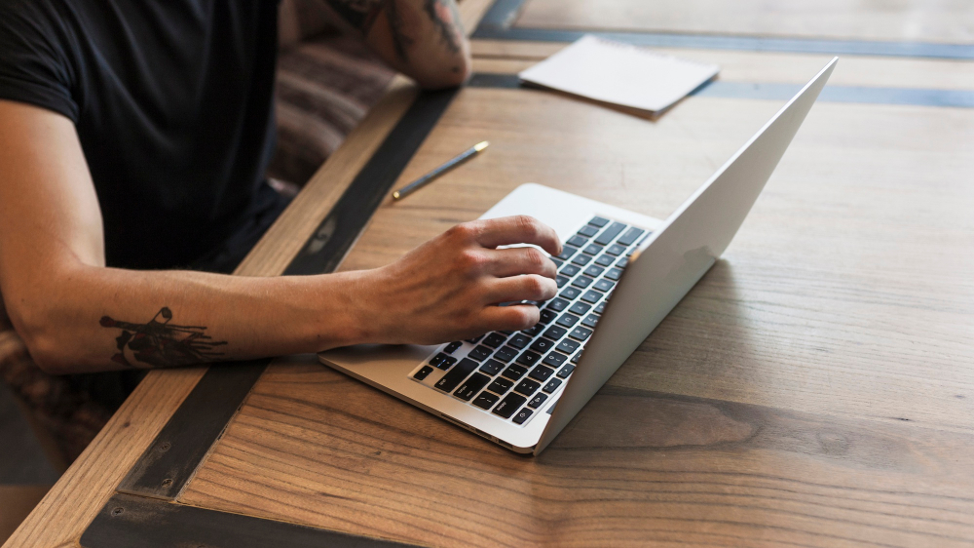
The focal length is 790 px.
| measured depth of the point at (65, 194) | 70.8 centimeters |
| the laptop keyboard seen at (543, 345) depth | 63.9 centimeters |
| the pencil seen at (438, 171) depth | 87.5 centimeters |
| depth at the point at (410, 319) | 64.4 centimeters |
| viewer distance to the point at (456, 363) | 63.5 centimeters |
